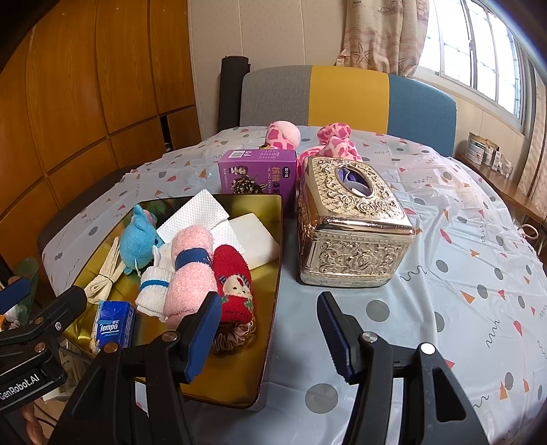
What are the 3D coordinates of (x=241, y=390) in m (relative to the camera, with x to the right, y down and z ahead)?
(-0.026, 0.142, 0.160)

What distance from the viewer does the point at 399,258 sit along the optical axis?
8.00 inches

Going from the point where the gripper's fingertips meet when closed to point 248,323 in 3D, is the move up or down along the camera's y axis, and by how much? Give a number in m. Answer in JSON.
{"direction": "down", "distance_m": 0.049}

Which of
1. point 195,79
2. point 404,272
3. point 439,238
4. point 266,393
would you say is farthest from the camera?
point 195,79

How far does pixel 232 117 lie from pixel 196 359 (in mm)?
1279

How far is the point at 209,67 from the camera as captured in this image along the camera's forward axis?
1.06 metres

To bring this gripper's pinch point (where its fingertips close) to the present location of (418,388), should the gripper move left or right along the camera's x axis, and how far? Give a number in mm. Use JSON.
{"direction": "right", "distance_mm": 52}

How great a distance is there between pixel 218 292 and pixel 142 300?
3.44 inches

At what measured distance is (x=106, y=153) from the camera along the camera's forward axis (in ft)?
2.48

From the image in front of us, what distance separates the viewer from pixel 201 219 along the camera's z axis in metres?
0.28

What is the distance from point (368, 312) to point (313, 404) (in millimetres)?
122

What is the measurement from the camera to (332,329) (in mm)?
87

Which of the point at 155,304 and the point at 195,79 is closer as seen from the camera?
the point at 155,304

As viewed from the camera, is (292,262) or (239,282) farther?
(292,262)

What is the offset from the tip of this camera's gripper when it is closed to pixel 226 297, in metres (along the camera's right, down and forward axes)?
(-0.041, 0.019, 0.062)

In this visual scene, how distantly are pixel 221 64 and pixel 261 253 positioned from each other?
4.765 ft

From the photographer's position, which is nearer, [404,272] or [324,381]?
[324,381]

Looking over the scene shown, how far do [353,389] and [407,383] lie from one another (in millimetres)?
129

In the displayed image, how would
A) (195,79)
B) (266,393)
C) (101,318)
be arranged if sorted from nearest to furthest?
(266,393) → (101,318) → (195,79)

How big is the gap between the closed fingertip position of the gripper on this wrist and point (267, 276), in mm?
133

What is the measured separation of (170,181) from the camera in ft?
1.68

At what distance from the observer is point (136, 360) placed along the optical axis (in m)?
0.06

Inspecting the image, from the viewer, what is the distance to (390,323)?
0.653ft

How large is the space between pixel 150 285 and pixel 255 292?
0.400 feet

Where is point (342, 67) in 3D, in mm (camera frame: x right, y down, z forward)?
(354, -827, 711)

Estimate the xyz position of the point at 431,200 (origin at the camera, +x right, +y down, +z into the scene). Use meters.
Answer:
(0.387, -0.093, 0.381)

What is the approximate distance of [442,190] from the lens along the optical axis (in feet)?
1.29
